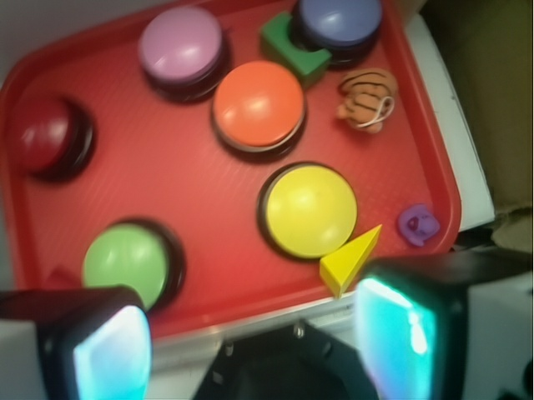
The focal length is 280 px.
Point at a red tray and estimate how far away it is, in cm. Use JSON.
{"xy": [160, 167], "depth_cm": 26.0}
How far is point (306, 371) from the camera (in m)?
0.220
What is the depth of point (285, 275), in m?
0.248
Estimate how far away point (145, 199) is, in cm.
25.8
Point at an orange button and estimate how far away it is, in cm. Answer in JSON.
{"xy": [259, 102], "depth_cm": 22.3}
